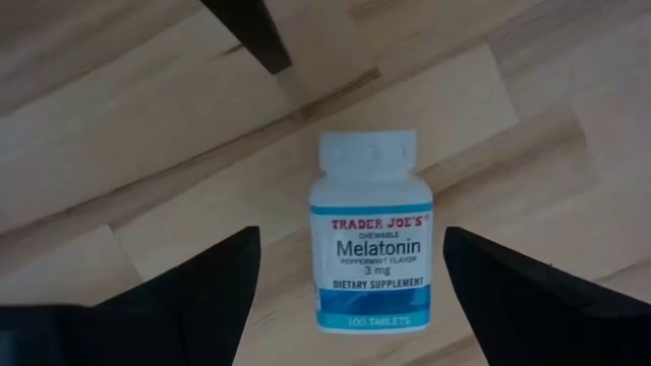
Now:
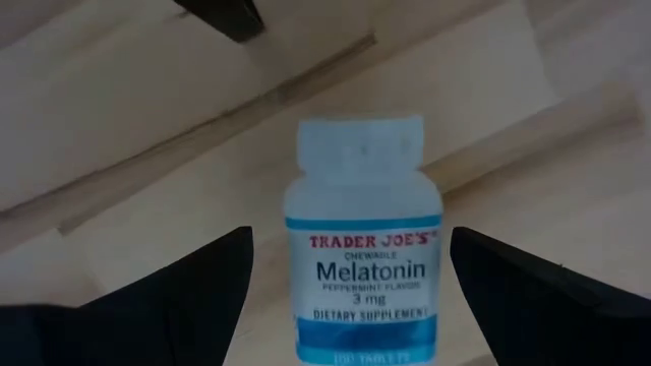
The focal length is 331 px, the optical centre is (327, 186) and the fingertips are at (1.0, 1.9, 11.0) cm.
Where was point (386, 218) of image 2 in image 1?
[389, 205]
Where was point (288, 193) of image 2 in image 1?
[313, 187]
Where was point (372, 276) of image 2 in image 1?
[380, 251]
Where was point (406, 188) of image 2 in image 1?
[405, 183]
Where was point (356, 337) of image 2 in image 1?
[367, 302]
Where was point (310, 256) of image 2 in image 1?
[332, 236]
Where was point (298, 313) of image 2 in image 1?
[321, 283]
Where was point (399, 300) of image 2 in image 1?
[400, 271]
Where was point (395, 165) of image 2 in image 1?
[396, 167]
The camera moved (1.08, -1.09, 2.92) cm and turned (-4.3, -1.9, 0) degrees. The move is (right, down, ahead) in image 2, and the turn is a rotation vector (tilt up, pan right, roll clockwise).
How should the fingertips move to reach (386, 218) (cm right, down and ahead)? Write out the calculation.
Match in image 1: (389, 205)
Lens distortion: small
With the camera's turn undone = (389, 205) rotated by (4.3, 1.9, 0) degrees = (400, 180)
Parallax in y = 180 − 218 = -38 px
Pixels from centre = 180 − 186 = -6 px
Depth = (focal length × move down − pixels from centre × move ahead) / parallax = (331 × (-1.09) − (-6) × 2.92) / (-38) = (-360.79 − (-17.52)) / (-38) = -343.27 / (-38) = 9.0 cm
Right of the camera = (x − centre x) × depth / focal length = (386 − 327) × 9.0 / 331 = 1.6 cm
Down from the camera = (y − centre y) × depth / focal length = (218 − 186) × 9.0 / 331 = 0.9 cm
Offset = (right, down, depth) − fingertips = (1.6, 0.9, 9.0) − (1.0, 1.9, 11.0) = (0.6, -1.0, -2.0) cm
Between the fingers? maybe
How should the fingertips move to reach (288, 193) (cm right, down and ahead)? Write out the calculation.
Match in image 1: (313, 187)
Lens distortion: small
With the camera's turn undone = (313, 187) rotated by (4.3, 1.9, 0) degrees = (324, 162)
Parallax in x = 324 − 288 = 36 px
Pixels from centre = 324 − 327 = -3 px
Depth = (focal length × move right − pixels from centre × move ahead) / parallax = (331 × 1.08 − (-3) × 2.92) / 36 = (357.48 − (-8.76)) / 36 = 366.24 / 36 = 10.2 cm
Right of the camera = (x − centre x) × depth / focal length = (288 − 327) × 10.2 / 331 = -1.2 cm
Down from the camera = (y − centre y) × depth / focal length = (193 − 186) × 10.2 / 331 = 0.2 cm
Offset = (right, down, depth) − fingertips = (-1.2, 0.2, 10.2) − (1.0, 1.9, 11.0) = (-2.2, -1.7, -0.8) cm
Between the fingers? no
